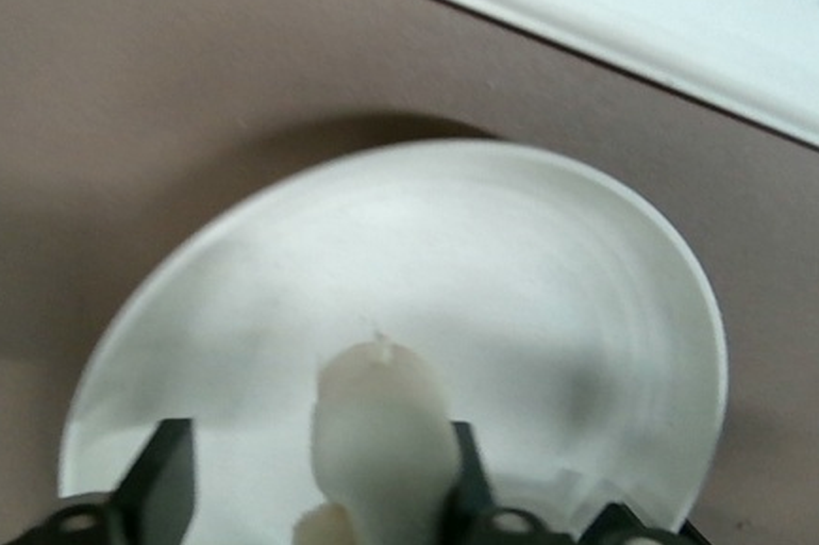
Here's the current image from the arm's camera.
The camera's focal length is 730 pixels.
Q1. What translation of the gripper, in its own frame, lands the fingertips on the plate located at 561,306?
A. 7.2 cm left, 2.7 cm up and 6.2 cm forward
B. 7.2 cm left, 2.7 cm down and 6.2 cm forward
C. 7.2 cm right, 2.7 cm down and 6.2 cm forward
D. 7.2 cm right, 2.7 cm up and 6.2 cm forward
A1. D

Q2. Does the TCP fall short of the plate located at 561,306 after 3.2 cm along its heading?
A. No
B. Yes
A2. B

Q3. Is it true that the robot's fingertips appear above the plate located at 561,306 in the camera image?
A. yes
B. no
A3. B

